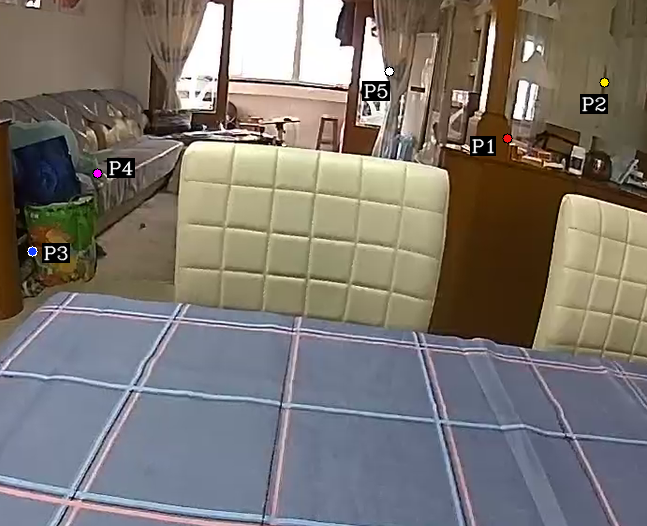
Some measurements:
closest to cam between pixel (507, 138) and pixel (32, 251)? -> Pixel (507, 138).
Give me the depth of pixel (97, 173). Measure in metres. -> 3.30 m.
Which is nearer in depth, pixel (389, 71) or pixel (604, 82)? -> Pixel (604, 82).
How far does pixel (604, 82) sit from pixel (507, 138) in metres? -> 0.87 m.
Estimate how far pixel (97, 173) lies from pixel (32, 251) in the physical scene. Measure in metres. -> 0.87 m.
